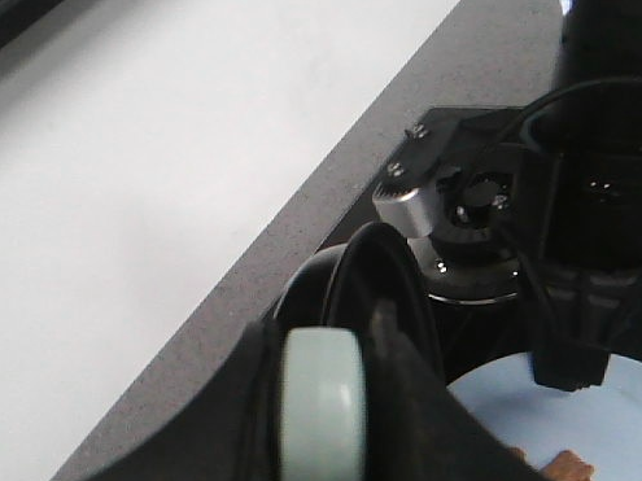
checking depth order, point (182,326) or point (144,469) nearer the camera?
Point (144,469)
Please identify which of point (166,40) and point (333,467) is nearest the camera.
Point (333,467)
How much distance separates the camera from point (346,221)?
65.1 cm
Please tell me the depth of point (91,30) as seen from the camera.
53.8 cm
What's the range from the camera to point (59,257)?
55.6 cm
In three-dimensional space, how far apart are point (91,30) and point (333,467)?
53.0 cm
